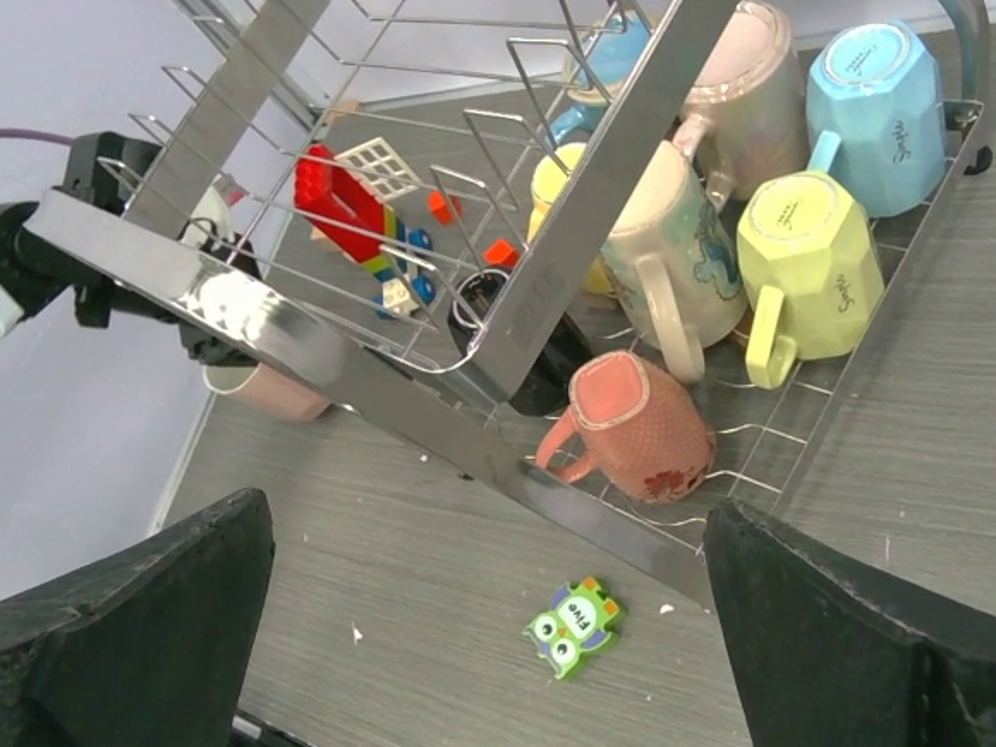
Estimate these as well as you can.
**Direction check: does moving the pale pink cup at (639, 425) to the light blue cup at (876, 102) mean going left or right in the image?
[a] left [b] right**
b

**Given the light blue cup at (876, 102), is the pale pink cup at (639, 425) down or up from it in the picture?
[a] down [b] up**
a

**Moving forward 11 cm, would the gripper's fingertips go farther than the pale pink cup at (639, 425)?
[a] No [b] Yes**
a

